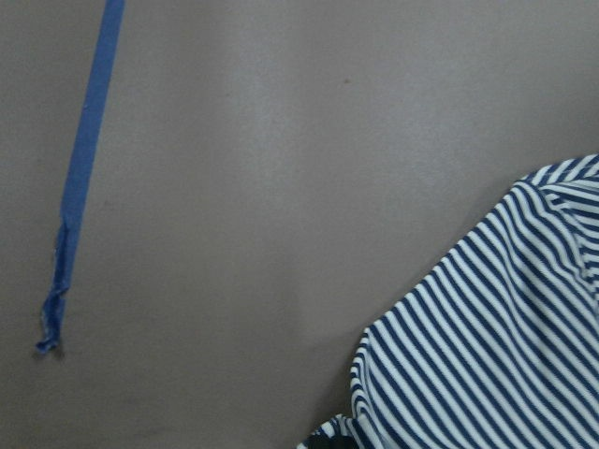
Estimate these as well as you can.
The z-distance from the camera to the spot at x=410, y=213 is 209 millimeters.
Checking the spot at x=130, y=246 against the spot at x=575, y=34, the farther from the camera turns out to be the spot at x=575, y=34.
The spot at x=500, y=373 has a depth from the camera of 187 millimeters.
Straight-line distance, the spot at x=328, y=129 to the spot at x=410, y=213: 58 millimeters.
